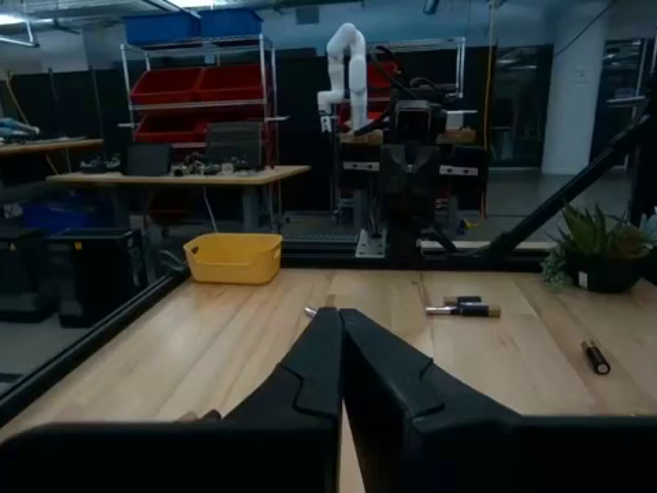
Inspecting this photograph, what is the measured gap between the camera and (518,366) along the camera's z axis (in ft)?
1.509

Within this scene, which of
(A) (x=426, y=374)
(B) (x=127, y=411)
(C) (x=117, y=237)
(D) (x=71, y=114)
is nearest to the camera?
(A) (x=426, y=374)

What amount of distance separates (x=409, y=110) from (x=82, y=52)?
4.549m

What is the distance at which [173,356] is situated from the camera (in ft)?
1.614

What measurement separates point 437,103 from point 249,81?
123.68 inches

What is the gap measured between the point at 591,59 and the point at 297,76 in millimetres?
2845

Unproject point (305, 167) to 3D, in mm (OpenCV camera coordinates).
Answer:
(-154, -521, 2941)

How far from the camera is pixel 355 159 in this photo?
59.9 cm

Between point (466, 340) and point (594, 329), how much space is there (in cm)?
15.7

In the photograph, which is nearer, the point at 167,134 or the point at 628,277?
the point at 628,277

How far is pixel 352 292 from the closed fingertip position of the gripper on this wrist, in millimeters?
557

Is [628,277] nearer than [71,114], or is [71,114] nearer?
[628,277]

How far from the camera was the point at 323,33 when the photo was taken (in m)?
4.118

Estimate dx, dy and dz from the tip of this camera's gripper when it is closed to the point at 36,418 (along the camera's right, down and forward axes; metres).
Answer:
(-0.271, 0.137, 0.277)

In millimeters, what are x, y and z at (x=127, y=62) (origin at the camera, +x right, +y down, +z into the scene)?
(-1700, -1560, 3657)

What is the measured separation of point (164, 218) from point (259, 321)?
3153 millimetres

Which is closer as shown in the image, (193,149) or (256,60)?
(193,149)

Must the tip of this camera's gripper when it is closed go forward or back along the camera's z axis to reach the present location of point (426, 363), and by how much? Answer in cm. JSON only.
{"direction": "back", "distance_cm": 3.4}

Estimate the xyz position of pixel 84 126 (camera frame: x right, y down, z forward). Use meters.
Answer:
(-2.292, -1.123, 4.021)

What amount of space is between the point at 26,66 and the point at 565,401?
5.165 m

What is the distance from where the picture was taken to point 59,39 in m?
4.051

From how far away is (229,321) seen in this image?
1.891 feet

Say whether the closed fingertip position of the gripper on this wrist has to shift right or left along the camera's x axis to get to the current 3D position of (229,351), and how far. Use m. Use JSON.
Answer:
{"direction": "left", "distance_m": 0.118}

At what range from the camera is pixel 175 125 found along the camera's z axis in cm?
351.1

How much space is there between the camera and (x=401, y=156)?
0.551 meters

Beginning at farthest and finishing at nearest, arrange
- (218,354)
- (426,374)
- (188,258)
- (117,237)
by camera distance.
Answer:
1. (117,237)
2. (188,258)
3. (218,354)
4. (426,374)

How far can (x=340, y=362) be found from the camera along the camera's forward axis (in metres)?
0.075
